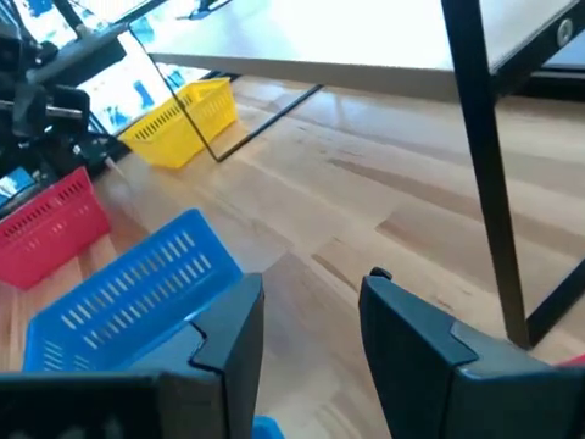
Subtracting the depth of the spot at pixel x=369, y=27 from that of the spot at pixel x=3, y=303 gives 27.4 cm.
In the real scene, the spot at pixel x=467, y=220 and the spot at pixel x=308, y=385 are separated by 15.3 cm, point to point.
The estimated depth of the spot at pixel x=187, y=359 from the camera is 6.0 cm.
